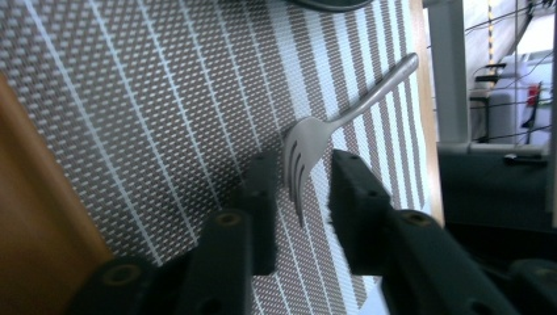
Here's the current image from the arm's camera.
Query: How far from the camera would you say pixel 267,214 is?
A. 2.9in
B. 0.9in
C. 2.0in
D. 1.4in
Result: A. 2.9in
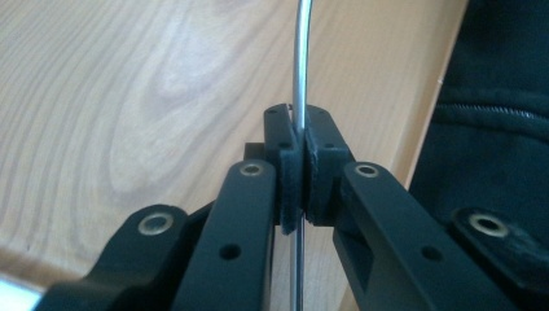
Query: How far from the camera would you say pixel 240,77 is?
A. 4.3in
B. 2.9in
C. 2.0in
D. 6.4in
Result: D. 6.4in
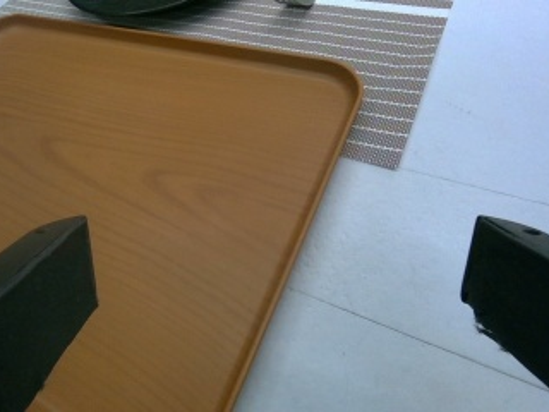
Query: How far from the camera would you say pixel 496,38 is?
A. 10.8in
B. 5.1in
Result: A. 10.8in
